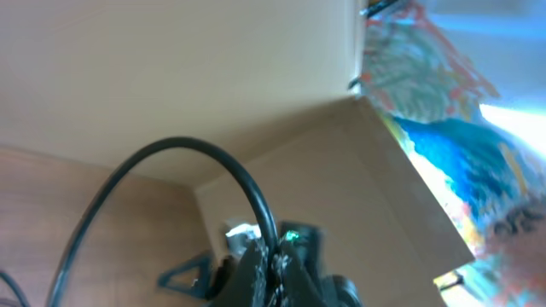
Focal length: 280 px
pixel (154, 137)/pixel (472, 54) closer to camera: pixel (154, 137)
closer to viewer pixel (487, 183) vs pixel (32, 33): pixel (32, 33)
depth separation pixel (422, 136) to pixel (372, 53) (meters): 0.4
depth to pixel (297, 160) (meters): 1.1
